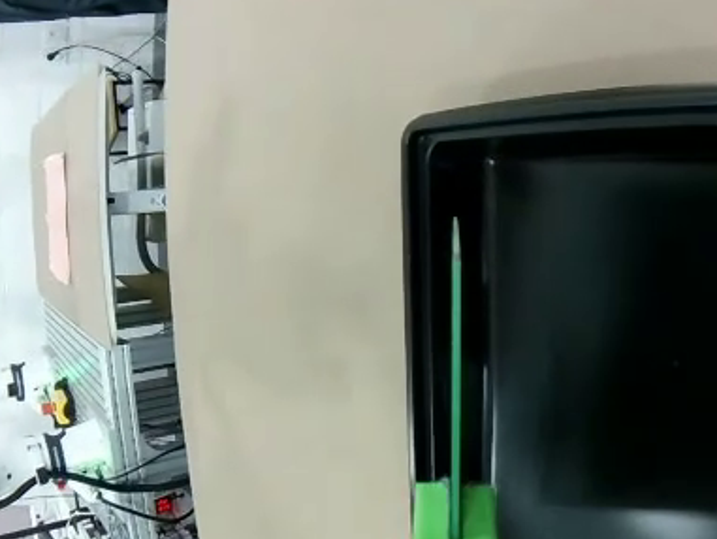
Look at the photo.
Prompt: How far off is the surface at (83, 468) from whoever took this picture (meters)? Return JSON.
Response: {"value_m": 1.422}

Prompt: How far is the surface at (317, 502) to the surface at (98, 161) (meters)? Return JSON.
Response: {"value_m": 1.173}

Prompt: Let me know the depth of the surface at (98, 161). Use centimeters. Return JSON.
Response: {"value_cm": 134.9}

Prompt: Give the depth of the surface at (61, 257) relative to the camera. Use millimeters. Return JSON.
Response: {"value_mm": 1762}

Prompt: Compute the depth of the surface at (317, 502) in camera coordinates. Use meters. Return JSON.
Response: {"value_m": 0.367}

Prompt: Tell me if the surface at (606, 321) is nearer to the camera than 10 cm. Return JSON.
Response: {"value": false}

